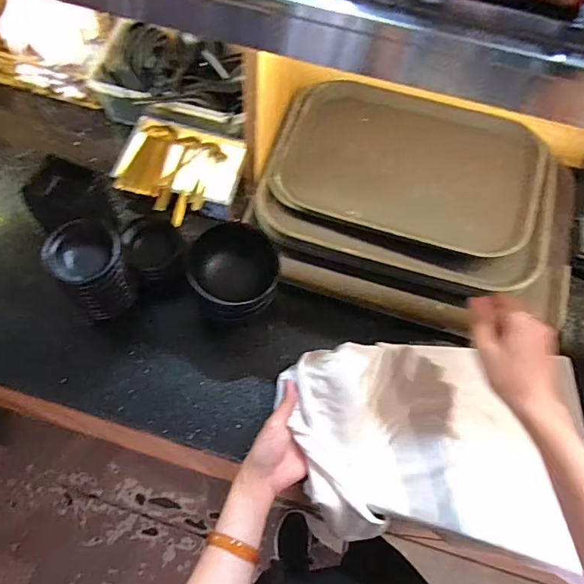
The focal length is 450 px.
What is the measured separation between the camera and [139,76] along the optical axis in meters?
0.697

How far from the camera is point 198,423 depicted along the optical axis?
53.5cm

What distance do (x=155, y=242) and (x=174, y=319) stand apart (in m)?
0.123

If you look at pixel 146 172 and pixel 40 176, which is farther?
pixel 146 172

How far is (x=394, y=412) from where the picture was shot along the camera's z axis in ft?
1.804

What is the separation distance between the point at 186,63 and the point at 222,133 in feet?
0.377

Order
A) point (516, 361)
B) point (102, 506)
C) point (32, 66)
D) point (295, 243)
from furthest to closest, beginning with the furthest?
point (102, 506) > point (32, 66) > point (295, 243) > point (516, 361)

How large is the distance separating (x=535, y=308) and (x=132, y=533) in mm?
1127

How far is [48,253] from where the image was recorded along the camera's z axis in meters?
0.488

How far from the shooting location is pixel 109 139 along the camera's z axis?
2.375ft

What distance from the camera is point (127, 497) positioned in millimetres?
1182

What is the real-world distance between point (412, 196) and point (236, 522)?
477 mm

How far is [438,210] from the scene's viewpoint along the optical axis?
0.636 metres

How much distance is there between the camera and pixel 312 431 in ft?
1.661

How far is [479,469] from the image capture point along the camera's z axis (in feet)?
1.732

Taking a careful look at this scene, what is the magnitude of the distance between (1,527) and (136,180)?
108.0 cm

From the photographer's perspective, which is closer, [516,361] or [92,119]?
[516,361]

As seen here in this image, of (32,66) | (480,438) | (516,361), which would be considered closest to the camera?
(516,361)

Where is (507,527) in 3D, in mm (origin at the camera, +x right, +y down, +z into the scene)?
(244, 270, 493)

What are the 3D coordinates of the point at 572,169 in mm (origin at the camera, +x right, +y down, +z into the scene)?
(417, -177, 715)

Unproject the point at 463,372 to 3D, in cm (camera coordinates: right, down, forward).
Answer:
(21.8, 10.7, 57.6)

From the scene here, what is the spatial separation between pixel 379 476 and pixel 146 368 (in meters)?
0.318

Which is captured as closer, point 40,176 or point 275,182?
point 40,176
